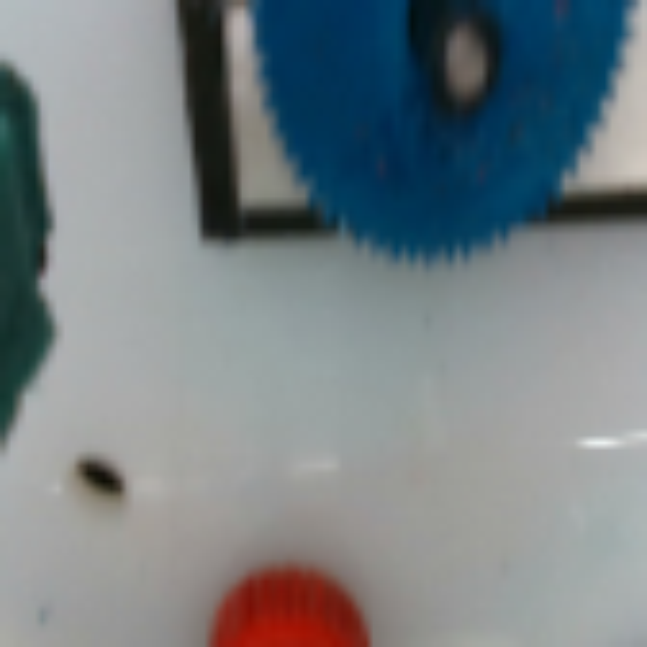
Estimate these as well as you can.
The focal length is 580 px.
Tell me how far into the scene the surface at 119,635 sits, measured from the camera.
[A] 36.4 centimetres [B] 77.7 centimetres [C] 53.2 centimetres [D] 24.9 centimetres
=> [A] 36.4 centimetres
